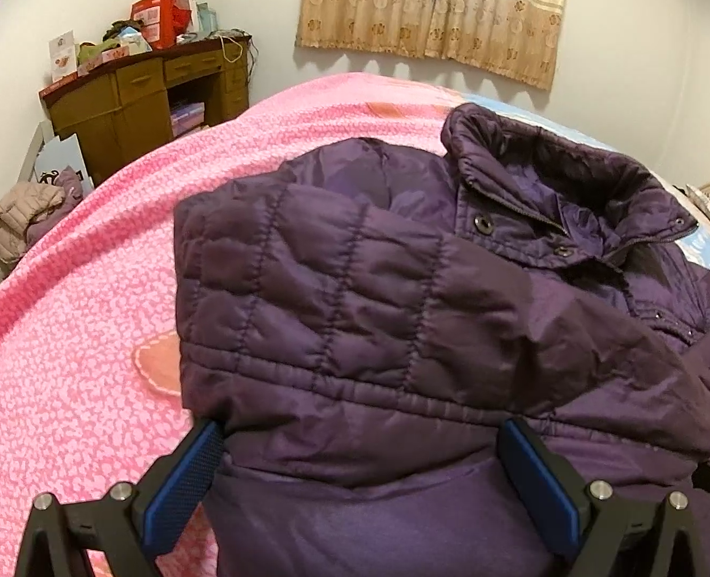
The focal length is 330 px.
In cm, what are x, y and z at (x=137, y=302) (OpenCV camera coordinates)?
(-11.3, 0.4, 14.4)

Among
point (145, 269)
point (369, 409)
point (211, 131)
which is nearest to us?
point (369, 409)

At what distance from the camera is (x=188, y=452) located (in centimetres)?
7.8

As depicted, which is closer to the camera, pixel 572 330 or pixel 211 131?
pixel 572 330

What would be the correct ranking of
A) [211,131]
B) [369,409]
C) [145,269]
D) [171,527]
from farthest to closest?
[211,131] > [145,269] > [369,409] > [171,527]

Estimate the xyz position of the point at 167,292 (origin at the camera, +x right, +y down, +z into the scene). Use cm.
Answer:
(-9.7, 0.0, 15.0)

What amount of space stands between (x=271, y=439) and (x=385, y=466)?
0.117 feet

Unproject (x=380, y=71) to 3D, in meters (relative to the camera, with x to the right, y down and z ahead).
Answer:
(0.131, -1.181, 1.491)

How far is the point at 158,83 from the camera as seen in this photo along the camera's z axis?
0.934 meters

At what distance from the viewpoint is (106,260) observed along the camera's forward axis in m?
0.158

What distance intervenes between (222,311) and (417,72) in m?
1.829

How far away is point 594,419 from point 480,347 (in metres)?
0.059

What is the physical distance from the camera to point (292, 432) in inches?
3.49

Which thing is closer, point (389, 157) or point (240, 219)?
point (240, 219)

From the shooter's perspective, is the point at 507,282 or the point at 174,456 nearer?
the point at 174,456

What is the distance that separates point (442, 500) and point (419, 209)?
0.127 meters

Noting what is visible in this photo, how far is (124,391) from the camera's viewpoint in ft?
0.369

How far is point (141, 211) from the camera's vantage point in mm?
170

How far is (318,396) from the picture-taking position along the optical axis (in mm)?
90

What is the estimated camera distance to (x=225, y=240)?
0.096 m

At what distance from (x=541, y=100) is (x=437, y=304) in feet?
6.248

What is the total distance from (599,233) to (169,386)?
308 millimetres

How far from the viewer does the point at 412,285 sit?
0.093 metres
